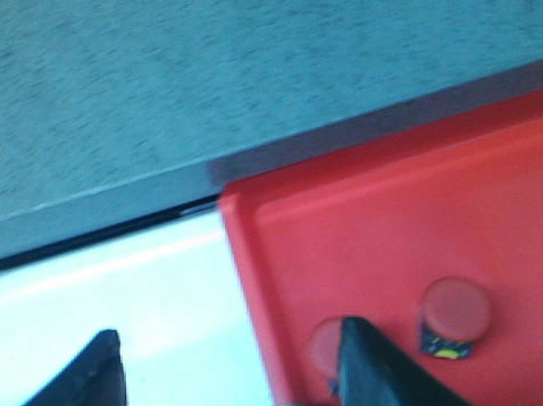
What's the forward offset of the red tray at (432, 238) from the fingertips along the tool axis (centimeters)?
28.2

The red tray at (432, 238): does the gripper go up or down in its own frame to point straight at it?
down

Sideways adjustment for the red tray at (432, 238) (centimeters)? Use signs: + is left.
-14.7

